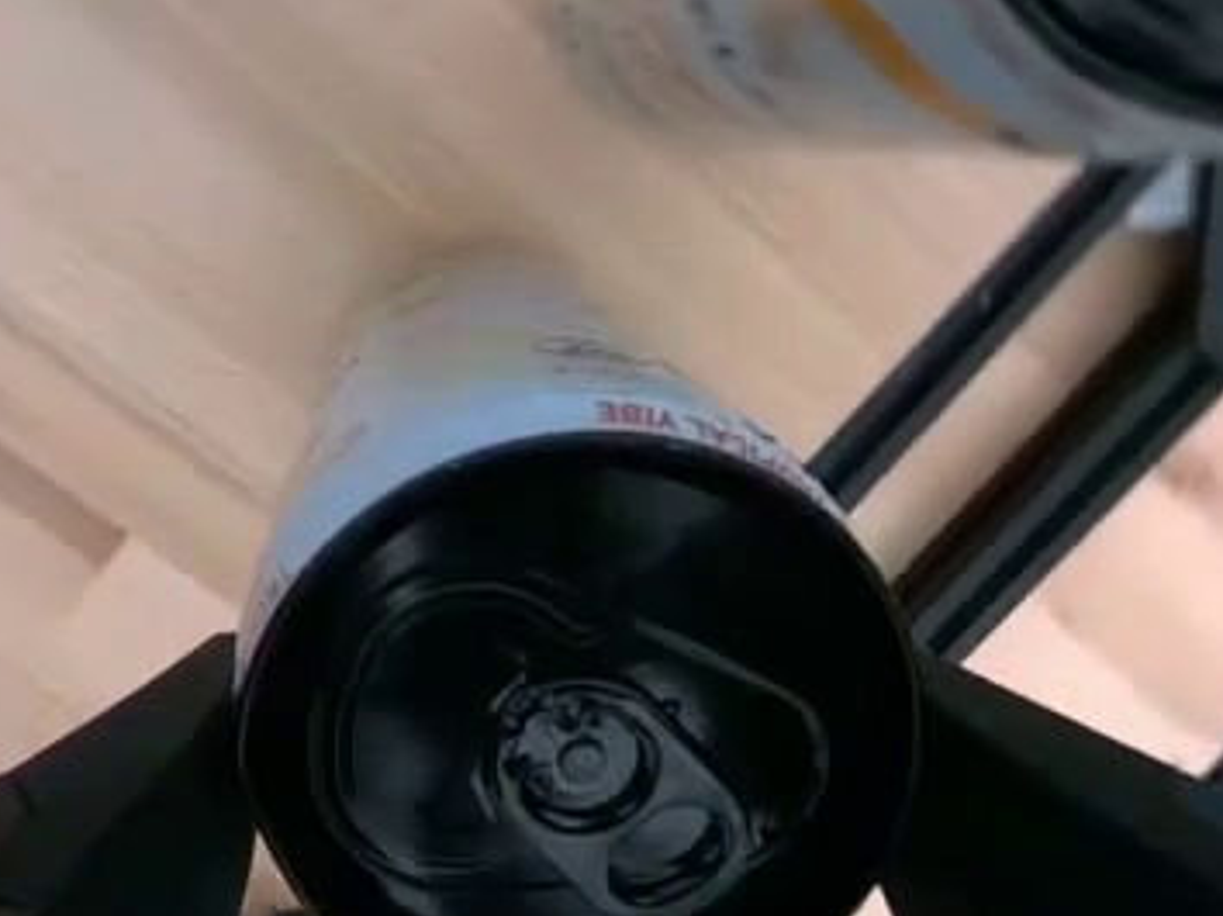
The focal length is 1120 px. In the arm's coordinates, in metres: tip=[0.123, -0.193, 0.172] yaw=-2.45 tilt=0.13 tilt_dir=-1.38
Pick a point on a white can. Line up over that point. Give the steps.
White can: at (571, 734)
Spot straight below the gripper: (571, 669)
Error right in the image: about -0.002 m
Error up in the image: about 0.002 m
Image right, in the arm's axes = (cos(yaw), sin(yaw)) = (cos(-2.45), sin(-2.45)) = (-0.770, -0.638)
Image up, in the arm's axes = (-sin(yaw), cos(yaw)) = (0.638, -0.770)
Move = error right * image right + error up * image up = -0.002 * (-0.770, -0.638) + 0.002 * (0.638, -0.770) = (0.003, 0.000) m
Goal = tip + move = (0.123, -0.193) + (0.003, 0.000) = (0.126, -0.193) m
Length of the move = sqrt(0.003^2 + 0.000^2) = 0.003 m
Lined up before moving (within 0.02 m)? 0.003 < 0.02, so yes
